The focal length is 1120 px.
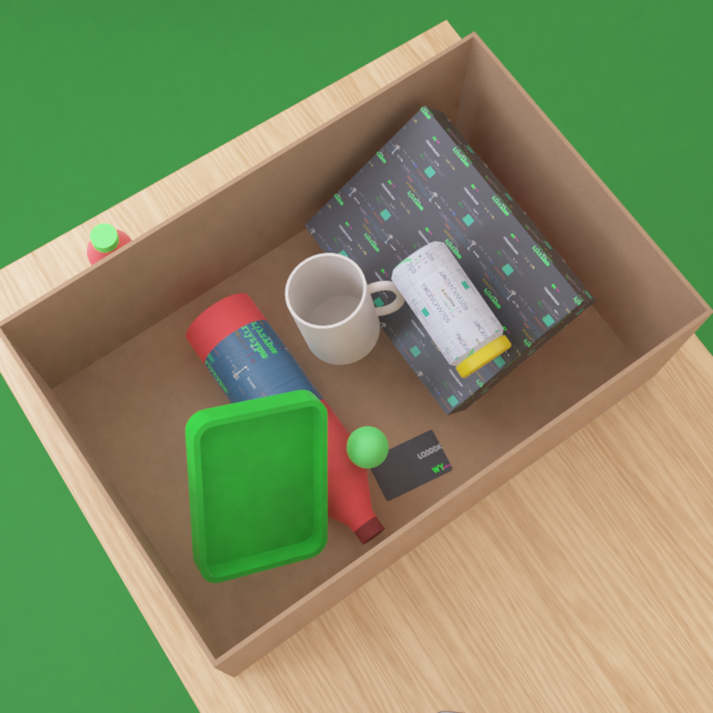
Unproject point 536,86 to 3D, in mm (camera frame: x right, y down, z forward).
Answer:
(408, -611, 2532)

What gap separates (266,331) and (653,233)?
1.40m

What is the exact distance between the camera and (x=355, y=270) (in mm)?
1187

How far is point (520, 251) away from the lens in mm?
1192

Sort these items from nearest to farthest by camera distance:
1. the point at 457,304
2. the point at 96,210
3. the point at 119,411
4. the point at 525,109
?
the point at 457,304
the point at 525,109
the point at 119,411
the point at 96,210

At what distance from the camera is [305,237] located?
1.38 metres

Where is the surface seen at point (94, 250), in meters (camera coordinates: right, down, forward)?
(-0.293, -0.119, 1.251)

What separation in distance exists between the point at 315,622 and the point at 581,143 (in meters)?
1.57

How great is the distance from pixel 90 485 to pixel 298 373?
0.900 feet

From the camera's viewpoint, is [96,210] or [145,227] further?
[96,210]

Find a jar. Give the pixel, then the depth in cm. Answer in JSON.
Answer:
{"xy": [450, 308], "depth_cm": 113.6}

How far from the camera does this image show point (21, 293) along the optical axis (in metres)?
1.35

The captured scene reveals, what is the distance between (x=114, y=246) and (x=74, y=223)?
4.007ft

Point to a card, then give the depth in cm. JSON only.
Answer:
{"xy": [411, 465], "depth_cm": 129.2}

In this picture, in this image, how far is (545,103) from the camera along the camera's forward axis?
8.266ft

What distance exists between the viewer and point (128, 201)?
4.574ft

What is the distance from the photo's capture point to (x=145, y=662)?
2.12 metres

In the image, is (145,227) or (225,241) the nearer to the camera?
(225,241)

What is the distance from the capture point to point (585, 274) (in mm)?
1325
